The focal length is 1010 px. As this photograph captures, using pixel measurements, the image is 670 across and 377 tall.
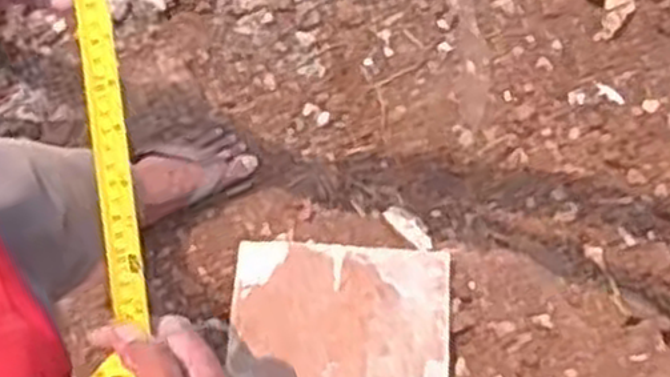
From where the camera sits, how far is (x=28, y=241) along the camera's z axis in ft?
2.526

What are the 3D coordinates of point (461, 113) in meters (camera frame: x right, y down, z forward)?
(0.194, -0.117, 1.586)

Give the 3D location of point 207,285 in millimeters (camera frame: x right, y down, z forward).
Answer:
(-180, 135, 1422)

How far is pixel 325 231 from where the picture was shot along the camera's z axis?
1.476 metres

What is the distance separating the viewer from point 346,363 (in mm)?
1366

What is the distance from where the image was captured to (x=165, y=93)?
1.451 metres

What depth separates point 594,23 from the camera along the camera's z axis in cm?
164.6

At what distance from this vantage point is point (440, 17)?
1.613 meters

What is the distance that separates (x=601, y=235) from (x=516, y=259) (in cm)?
18.9

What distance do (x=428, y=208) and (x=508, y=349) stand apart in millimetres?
234

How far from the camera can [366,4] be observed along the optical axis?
160.9 cm

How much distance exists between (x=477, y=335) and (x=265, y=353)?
0.946 feet

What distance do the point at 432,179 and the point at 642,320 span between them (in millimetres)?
352

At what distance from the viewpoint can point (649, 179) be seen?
163.8 centimetres

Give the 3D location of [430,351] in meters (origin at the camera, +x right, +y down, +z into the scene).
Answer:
(0.124, 0.212, 1.375)

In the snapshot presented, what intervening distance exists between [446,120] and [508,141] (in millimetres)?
102

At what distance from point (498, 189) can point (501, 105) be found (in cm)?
13.8

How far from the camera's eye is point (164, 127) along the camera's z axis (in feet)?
4.754
